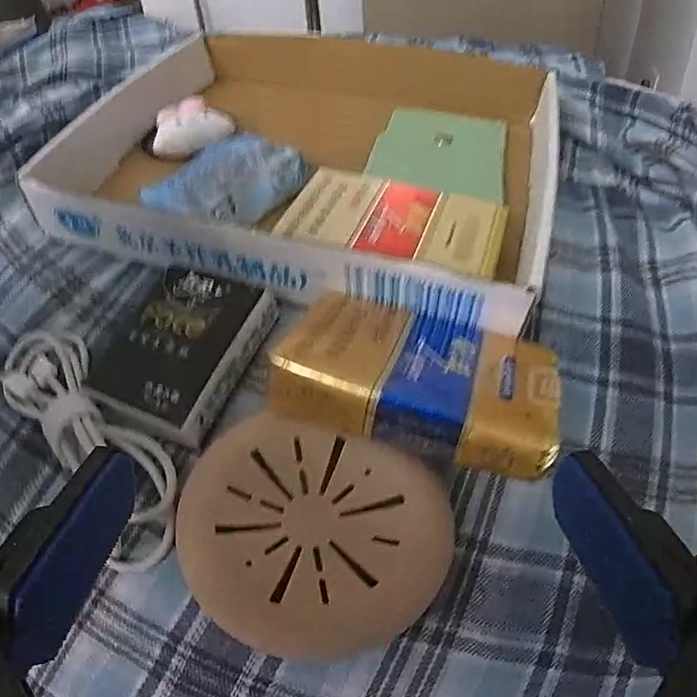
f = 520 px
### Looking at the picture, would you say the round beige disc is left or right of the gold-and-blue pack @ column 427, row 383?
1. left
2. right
1

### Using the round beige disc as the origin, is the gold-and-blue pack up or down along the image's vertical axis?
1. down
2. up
2

